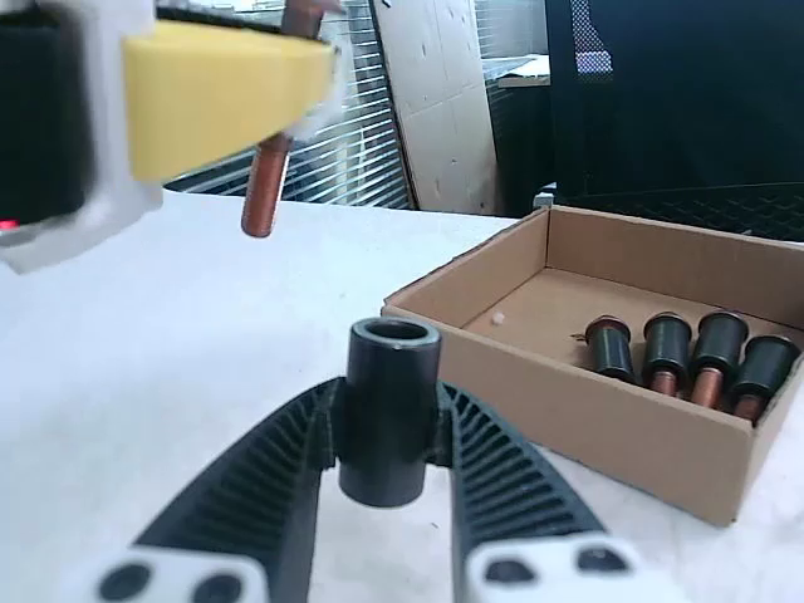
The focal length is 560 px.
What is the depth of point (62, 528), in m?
0.242
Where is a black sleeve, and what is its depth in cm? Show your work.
Position in the image: (391, 407)
Edge pixels: (383, 508), (402, 319)
Size in pixels = √((402 − 383)² + (508 − 319)²) = 190 px
Actual size ≈ 4.3 cm
Distance = focal length × actual size / size in pixels = 560 × 4.3 / 190 = 12.7 cm
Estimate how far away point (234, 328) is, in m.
0.378
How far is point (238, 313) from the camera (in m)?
0.396
